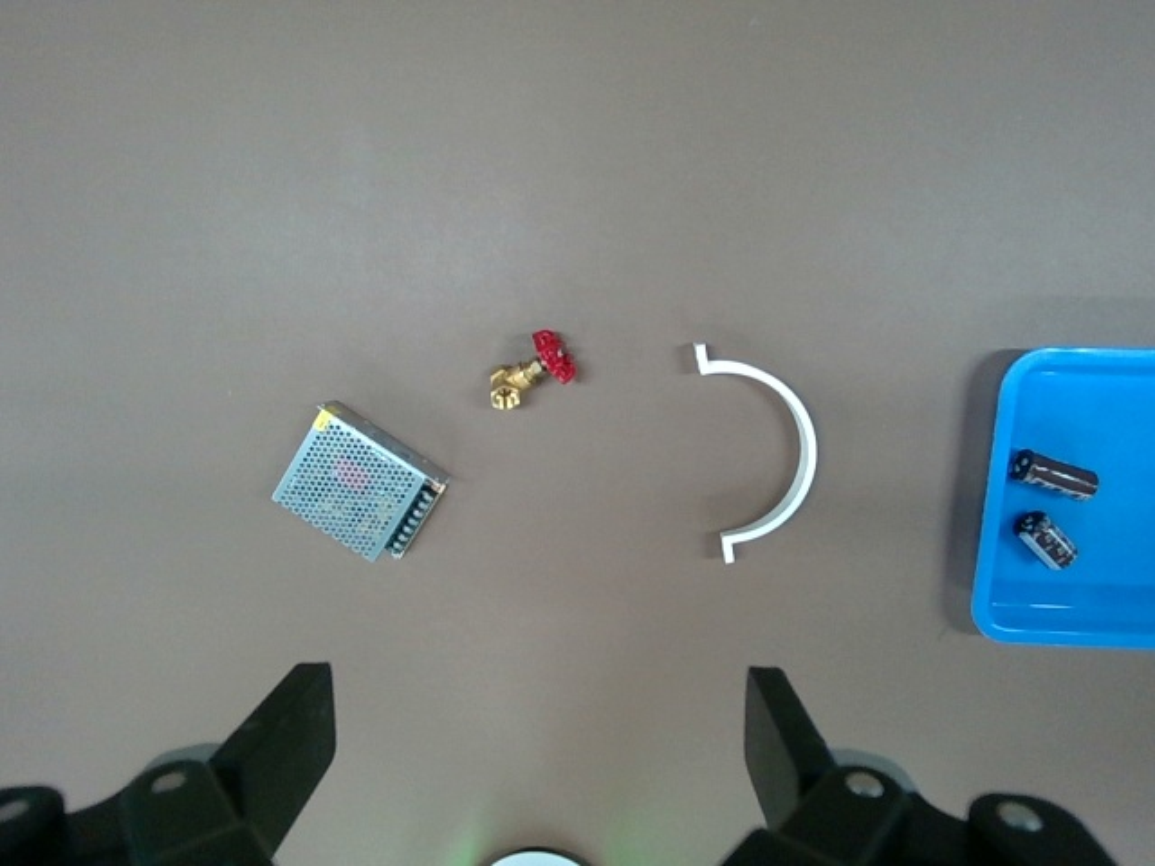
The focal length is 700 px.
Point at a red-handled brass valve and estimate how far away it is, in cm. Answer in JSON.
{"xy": [508, 379], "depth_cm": 59.9}
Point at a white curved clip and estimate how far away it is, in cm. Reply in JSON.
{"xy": [807, 441], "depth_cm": 60.5}
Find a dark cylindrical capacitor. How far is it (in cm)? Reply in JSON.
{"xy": [1033, 468], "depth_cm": 59.1}
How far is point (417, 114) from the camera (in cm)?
59.0
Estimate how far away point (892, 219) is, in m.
0.587
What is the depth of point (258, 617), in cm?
68.4
